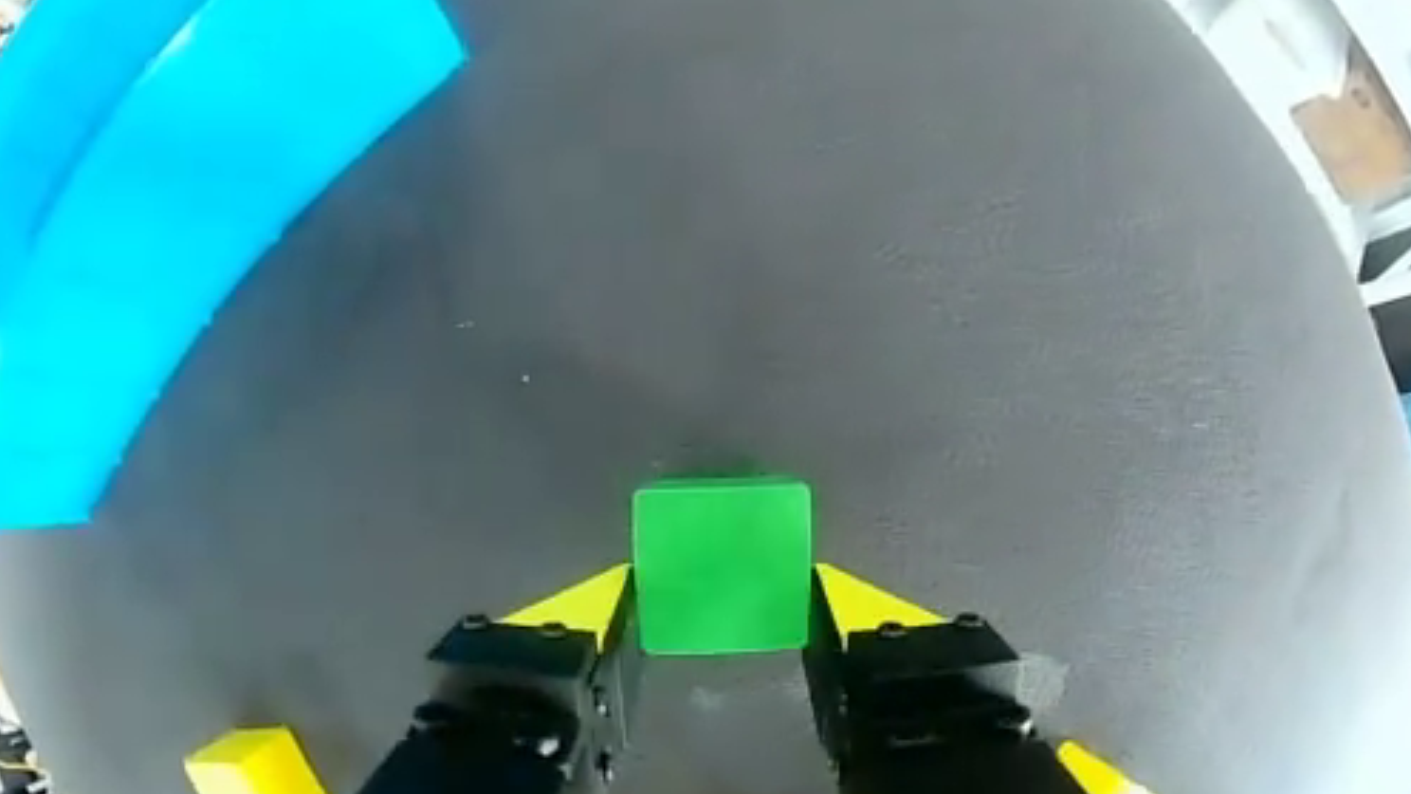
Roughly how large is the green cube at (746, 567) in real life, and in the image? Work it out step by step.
Physical size ≈ 3.0 cm
Endpoints: (630, 567), (812, 567)
Size in the image = 812 − 630 = 182 px
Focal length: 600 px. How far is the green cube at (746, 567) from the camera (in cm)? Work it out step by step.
Depth = focal length × physical size ÷ size in the image = 600 × 3.0 ÷ 182 = 9.9 cm
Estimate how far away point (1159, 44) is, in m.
0.155
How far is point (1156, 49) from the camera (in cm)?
15.5
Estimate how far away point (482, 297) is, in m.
0.129
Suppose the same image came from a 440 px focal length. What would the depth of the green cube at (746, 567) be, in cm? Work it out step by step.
Depth = focal length × physical size ÷ size in the image = 440 × 3.0 ÷ 182 = 7.3 cm
